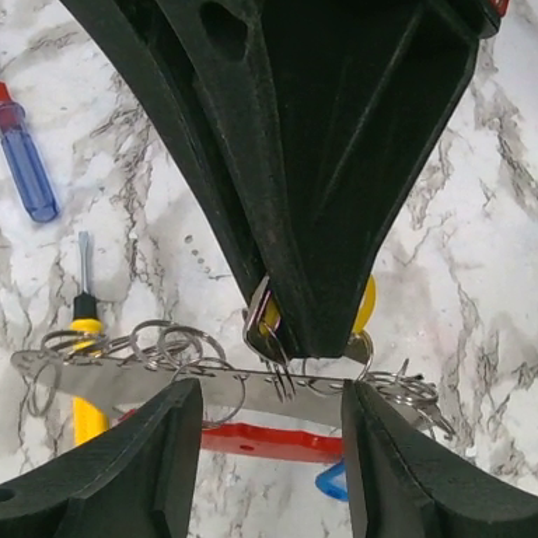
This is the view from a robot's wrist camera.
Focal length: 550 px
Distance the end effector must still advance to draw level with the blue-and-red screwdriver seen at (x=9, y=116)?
11 in

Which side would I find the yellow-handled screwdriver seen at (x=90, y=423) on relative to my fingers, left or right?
left

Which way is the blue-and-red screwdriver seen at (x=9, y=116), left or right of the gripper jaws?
left

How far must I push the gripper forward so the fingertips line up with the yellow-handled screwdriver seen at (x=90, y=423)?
3 in

